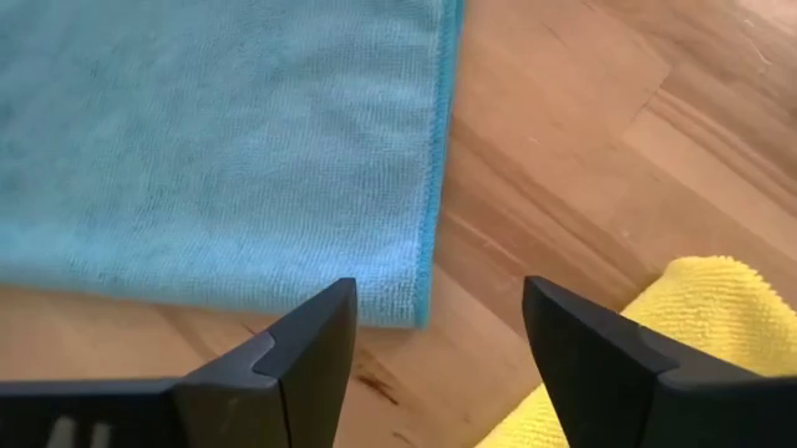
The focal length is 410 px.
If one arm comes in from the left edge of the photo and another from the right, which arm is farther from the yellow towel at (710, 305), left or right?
left
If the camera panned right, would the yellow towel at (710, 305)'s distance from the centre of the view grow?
no
